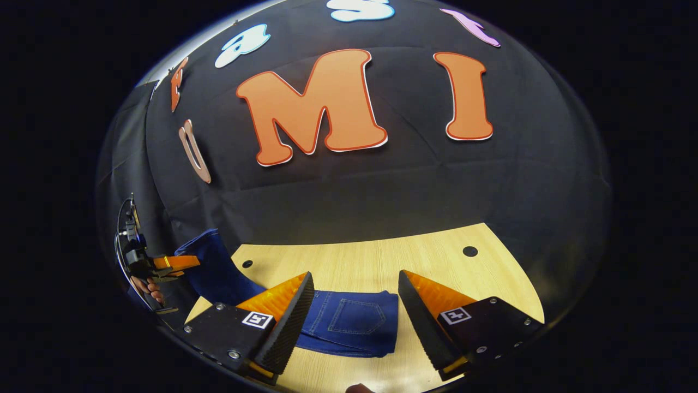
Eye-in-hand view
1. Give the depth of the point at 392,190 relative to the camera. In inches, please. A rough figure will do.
19
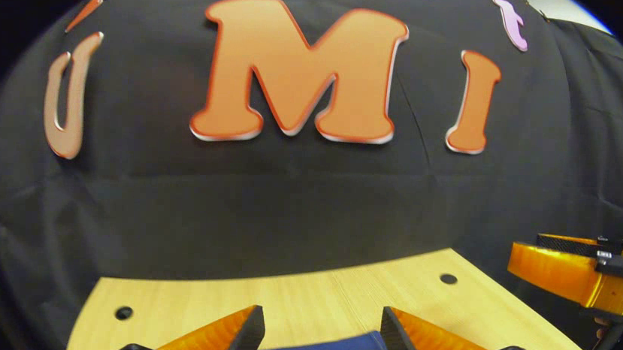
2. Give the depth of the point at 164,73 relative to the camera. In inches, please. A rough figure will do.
13
